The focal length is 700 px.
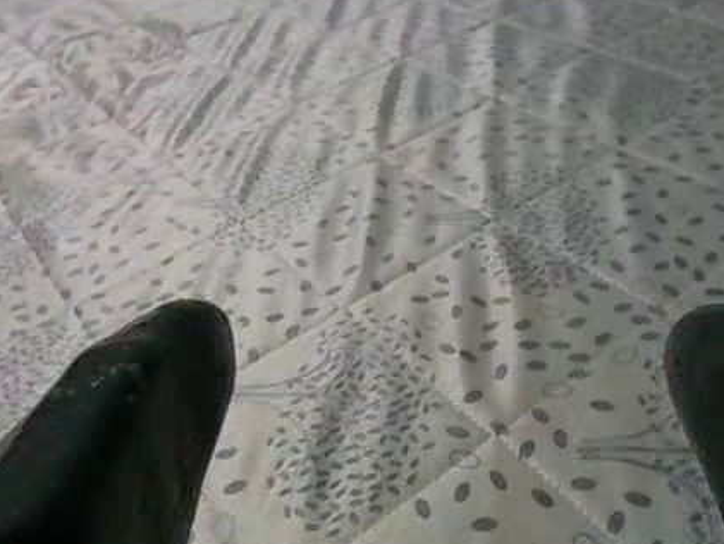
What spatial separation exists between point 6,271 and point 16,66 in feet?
1.063

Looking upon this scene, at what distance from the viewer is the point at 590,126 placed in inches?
16.71

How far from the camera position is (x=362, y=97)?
0.496m

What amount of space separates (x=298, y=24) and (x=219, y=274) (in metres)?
0.333

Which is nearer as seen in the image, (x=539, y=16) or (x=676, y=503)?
(x=676, y=503)

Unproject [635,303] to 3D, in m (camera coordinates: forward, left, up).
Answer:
(0.305, -0.122, -0.014)

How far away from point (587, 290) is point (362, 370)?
110 mm

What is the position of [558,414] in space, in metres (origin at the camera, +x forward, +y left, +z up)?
(0.267, -0.076, -0.055)

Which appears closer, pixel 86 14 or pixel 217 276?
pixel 217 276

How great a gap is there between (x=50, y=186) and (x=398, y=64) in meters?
0.257

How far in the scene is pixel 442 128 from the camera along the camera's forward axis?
0.448m

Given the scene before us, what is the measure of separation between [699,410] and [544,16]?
531mm

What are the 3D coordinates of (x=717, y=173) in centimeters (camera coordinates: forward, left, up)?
(37.1, -19.5, 5.4)

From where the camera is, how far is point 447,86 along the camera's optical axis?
0.491m

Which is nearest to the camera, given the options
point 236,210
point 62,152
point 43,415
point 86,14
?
point 43,415

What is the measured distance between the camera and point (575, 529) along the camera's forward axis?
231 millimetres

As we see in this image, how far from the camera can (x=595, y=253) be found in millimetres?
335

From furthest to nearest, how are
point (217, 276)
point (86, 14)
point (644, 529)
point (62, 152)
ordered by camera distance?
point (86, 14) → point (62, 152) → point (217, 276) → point (644, 529)

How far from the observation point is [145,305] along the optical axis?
0.360m

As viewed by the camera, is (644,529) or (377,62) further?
(377,62)

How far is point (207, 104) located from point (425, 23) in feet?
0.639

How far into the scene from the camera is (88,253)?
0.404 meters

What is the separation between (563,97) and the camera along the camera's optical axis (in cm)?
45.5
